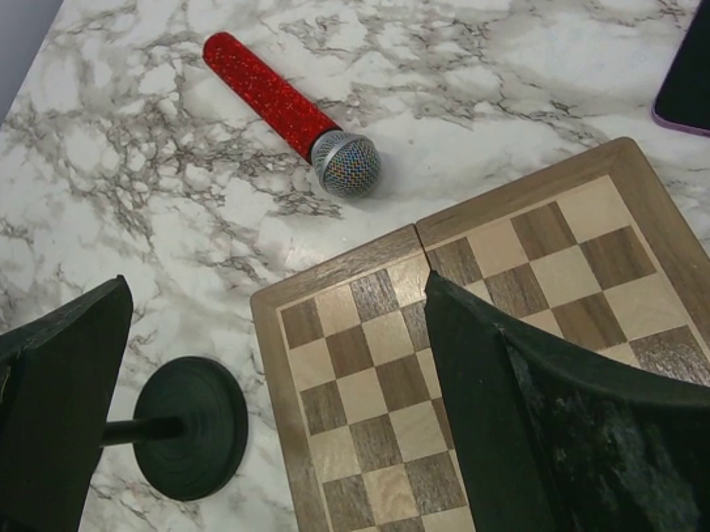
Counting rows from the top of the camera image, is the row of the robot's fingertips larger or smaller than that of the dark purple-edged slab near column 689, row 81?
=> larger
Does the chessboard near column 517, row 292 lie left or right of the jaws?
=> right
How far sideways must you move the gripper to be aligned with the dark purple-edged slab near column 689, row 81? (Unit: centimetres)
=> right 25.5 centimetres
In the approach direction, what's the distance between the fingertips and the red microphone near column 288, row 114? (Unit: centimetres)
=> 26.0 centimetres
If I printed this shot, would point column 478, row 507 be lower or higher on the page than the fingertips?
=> lower
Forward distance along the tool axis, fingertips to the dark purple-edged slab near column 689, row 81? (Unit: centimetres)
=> 19.1 centimetres
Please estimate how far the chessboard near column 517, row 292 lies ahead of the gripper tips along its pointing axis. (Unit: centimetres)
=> 8.9 centimetres
